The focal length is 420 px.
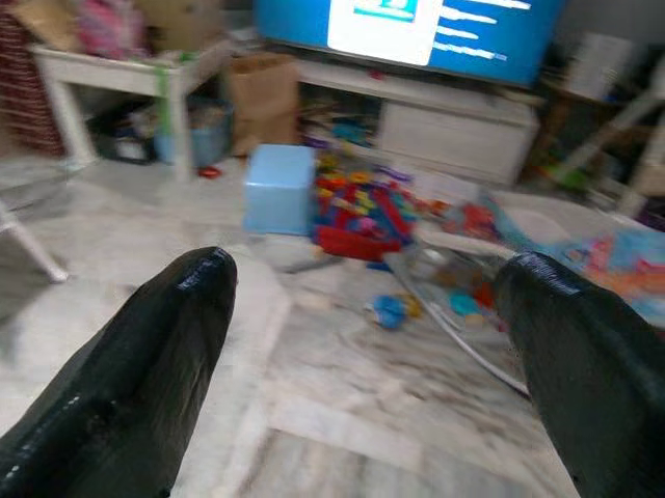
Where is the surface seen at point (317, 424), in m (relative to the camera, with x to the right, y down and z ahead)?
(-0.034, 0.387, 0.894)

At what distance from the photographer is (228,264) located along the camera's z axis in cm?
9.7

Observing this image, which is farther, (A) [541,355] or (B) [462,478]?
(B) [462,478]

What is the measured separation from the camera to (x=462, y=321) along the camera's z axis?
3.660ft

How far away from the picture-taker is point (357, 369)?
39.53 inches

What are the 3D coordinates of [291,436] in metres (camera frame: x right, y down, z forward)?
(-0.087, 0.401, 0.872)

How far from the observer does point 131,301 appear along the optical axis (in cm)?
7.2

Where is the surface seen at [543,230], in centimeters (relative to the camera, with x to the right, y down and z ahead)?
(54.0, -3.0, 108.4)

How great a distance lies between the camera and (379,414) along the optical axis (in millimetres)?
925

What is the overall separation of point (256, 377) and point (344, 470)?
27.8cm

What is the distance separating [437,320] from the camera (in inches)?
43.56

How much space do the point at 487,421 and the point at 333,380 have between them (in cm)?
35.2

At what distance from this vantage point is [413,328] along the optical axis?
1112 millimetres

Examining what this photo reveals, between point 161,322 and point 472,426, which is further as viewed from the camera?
point 472,426

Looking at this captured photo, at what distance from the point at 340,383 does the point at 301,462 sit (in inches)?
7.64

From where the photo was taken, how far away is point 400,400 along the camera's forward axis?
0.95m

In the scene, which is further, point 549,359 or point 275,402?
point 275,402

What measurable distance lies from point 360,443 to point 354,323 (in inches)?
12.30

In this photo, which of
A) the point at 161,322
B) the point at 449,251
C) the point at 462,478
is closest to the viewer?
the point at 161,322

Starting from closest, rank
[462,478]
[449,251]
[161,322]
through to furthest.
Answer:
[161,322] → [462,478] → [449,251]

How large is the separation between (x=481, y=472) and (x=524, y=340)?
914 mm

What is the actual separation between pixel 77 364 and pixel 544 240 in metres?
1.15

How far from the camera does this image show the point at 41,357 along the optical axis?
3.053ft
